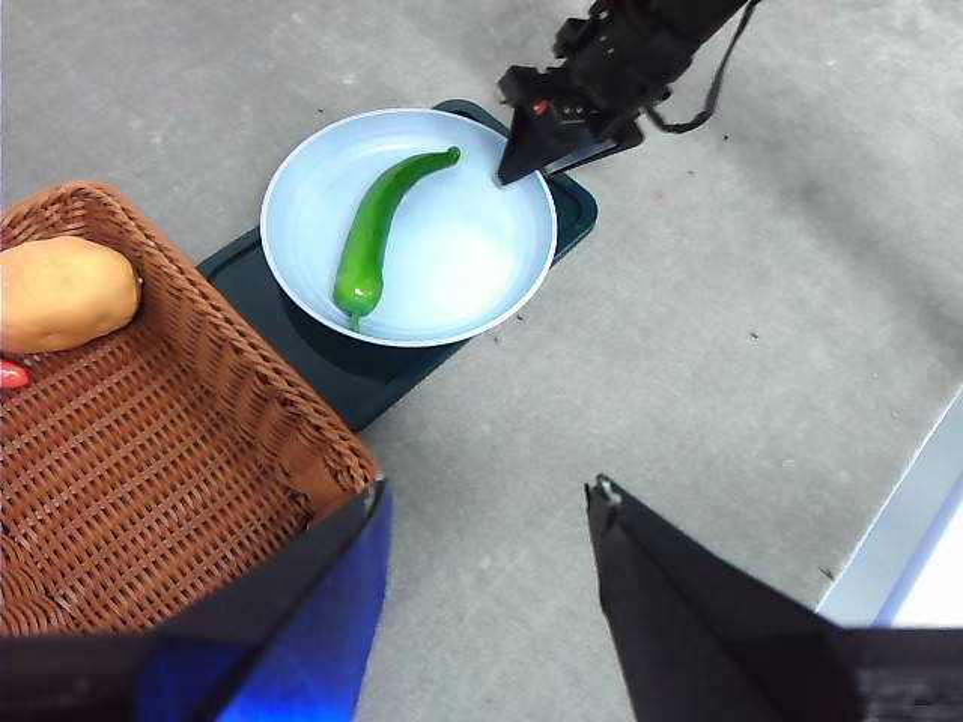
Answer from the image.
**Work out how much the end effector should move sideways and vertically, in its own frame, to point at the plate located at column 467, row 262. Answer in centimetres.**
2 left / 3 down

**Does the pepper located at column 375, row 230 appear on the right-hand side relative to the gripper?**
no

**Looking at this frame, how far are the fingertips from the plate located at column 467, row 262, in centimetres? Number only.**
37

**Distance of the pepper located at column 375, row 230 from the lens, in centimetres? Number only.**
46

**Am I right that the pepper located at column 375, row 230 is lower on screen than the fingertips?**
no

